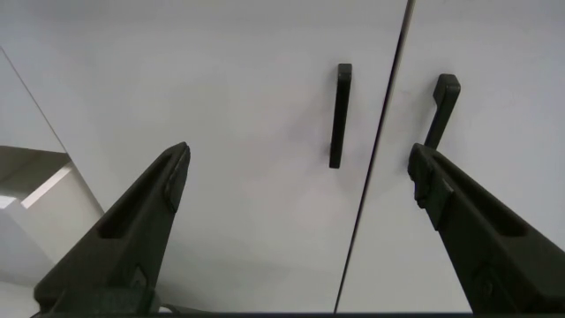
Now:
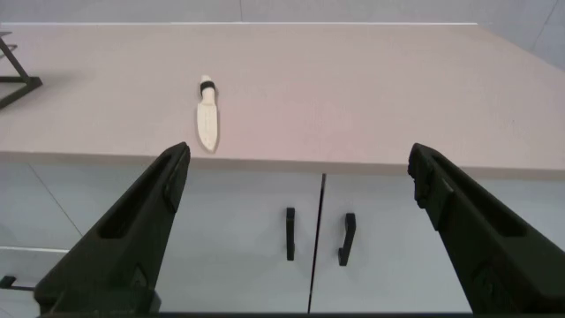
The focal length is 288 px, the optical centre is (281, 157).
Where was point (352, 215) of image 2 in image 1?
[451, 76]
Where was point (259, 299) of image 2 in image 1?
[281, 249]
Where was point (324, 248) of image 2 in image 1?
[389, 150]
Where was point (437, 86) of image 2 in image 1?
out of view
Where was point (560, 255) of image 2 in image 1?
on the gripper
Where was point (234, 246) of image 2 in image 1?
[251, 148]
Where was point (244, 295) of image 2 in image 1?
[261, 242]
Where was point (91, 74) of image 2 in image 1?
out of view
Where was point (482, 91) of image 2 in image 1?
out of view
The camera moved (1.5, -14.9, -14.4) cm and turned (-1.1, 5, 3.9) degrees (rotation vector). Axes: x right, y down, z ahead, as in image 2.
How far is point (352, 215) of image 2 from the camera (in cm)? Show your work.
Same point in image 1: (451, 76)
Lens distortion: small
With the camera's turn undone = (451, 76) rotated by (1.1, -5, -3.9) degrees = (414, 64)
Shift in y = 64 - 215 = -151 px
Pixels from centre = 64 - 157 = -93 px
Depth = (focal length * move down - pixels from centre * move ahead) / shift = (288 * (-14.9) - (-93) * (-14.4)) / (-151) = (-4291.2 - 1339.2) / (-151) = -5630.4 / (-151) = 37.3 cm
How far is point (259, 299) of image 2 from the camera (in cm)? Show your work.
Same point in image 1: (281, 249)
Lens distortion: small
With the camera's turn undone = (281, 249) rotated by (1.1, -5, -3.9) degrees = (262, 244)
Shift in y = 244 - 299 = -55 px
Pixels from centre = 244 - 157 = 87 px
Depth = (focal length * move down - pixels from centre * move ahead) / shift = (288 * (-14.9) - 87 * (-14.4)) / (-55) = (-4291.2 - (-1252.8)) / (-55) = -3038.4 / (-55) = 55.2 cm
